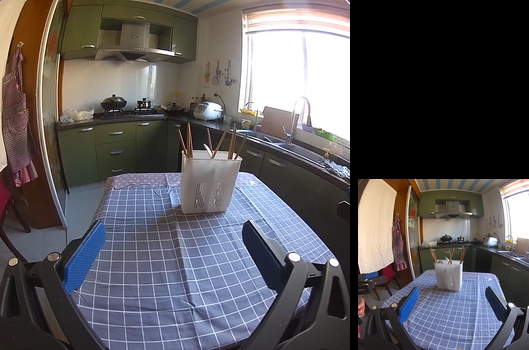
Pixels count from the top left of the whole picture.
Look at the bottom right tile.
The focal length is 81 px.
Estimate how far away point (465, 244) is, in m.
1.997
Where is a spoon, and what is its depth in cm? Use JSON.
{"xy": [447, 259], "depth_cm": 42.2}
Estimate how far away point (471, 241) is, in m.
1.973
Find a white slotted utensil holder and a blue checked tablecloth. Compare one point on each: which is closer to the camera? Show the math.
White slotted utensil holder: pixel (449, 275), depth ≈ 40.7 cm
Blue checked tablecloth: pixel (452, 310), depth ≈ 30.4 cm
Compare the depths: 30.4 < 40.7
Closer: blue checked tablecloth
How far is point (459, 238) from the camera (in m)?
2.064
